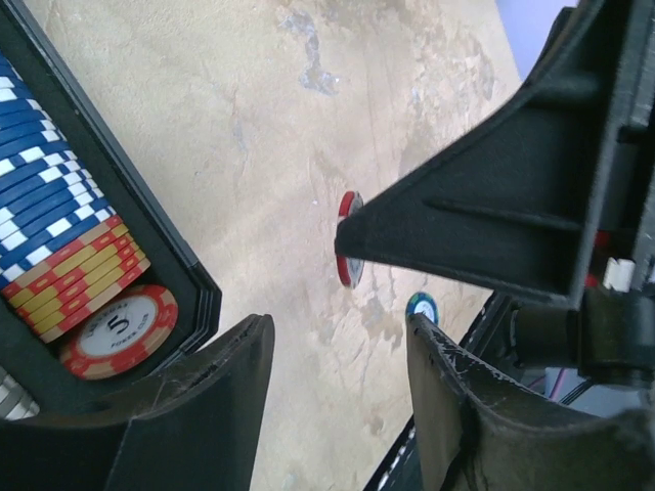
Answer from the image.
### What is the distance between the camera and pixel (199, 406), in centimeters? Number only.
7.8

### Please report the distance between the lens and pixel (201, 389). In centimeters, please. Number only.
8.3

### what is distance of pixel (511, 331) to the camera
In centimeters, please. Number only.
41.4

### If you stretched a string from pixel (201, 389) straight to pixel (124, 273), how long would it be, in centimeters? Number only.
7.3

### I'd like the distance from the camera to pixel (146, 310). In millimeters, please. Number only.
159

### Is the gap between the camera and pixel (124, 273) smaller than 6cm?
No.

